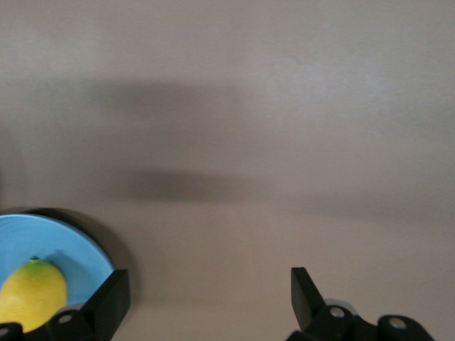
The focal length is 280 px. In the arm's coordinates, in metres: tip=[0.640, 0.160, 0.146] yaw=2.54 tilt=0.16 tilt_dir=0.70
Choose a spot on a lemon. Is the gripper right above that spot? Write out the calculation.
Lemon: pixel (33, 290)
Going straight down, the gripper lands at: (223, 189)
Offset right in the image ≈ -0.202 m
Offset up in the image ≈ -0.096 m
Image right, in the arm's axes = (cos(yaw), sin(yaw)) = (cos(2.54), sin(2.54)) = (-0.824, 0.566)
Image up, in the arm's axes = (-sin(yaw), cos(yaw)) = (-0.566, -0.824)
Move = offset right · image right + offset up · image up = -0.202 · (-0.824, 0.566) + (-0.096) · (-0.566, -0.824) = (0.221, -0.035) m
Goal = tip + move = (0.640, 0.160) + (0.221, -0.035) = (0.861, 0.125) m
Distance to move = √(0.221² + (-0.035)²) = 0.224 m
Lined up (within 0.02 m)? 0.224 ≥ 0.02, so no
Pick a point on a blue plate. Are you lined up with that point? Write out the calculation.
Blue plate: pixel (29, 236)
Going straight down, the gripper lands at: (223, 189)
Offset right in the image ≈ -0.231 m
Offset up in the image ≈ -0.056 m
Image right, in the arm's axes = (cos(yaw), sin(yaw)) = (cos(2.54), sin(2.54)) = (-0.824, 0.566)
Image up, in the arm's axes = (-sin(yaw), cos(yaw)) = (-0.566, -0.824)
Move = offset right · image right + offset up · image up = -0.231 · (-0.824, 0.566) + (-0.056) · (-0.566, -0.824) = (0.222, -0.085) m
Goal = tip + move = (0.640, 0.160) + (0.222, -0.085) = (0.862, 0.075) m
Distance to move = √(0.222² + (-0.085)²) = 0.238 m
Lined up (within 0.02 m)? 0.238 ≥ 0.02, so no
